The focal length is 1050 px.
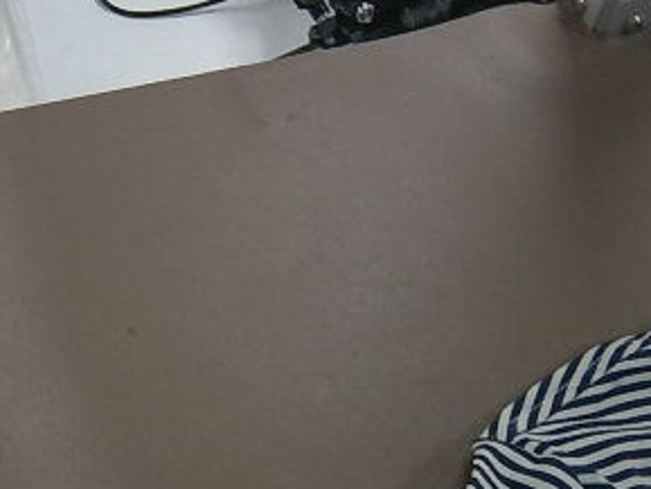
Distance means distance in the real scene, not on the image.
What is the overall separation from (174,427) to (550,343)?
143 mm

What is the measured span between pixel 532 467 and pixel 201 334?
0.122 m

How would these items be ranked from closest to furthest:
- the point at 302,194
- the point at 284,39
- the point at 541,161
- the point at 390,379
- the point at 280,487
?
the point at 280,487 < the point at 390,379 < the point at 302,194 < the point at 541,161 < the point at 284,39

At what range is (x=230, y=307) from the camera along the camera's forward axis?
1.241 ft

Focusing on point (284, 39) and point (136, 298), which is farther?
point (284, 39)

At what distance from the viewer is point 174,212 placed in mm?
401

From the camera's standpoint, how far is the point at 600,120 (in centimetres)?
46.6

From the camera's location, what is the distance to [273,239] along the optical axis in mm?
401

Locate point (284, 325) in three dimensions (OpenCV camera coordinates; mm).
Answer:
(-15, 29, 377)

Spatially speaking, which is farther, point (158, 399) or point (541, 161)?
point (541, 161)

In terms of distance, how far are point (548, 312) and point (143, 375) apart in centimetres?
15.4

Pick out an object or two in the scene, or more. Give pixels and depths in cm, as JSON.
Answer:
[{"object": "shoulder", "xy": [616, 388], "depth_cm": 37.5}]

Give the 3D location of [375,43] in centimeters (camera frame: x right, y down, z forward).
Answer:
(2.2, -8.9, 47.5)

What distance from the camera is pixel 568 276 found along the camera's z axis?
41.2 cm

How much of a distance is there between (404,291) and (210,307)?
0.073 m

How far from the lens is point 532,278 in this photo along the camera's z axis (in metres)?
0.408

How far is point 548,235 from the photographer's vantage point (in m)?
0.422

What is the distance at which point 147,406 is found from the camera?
13.74 inches
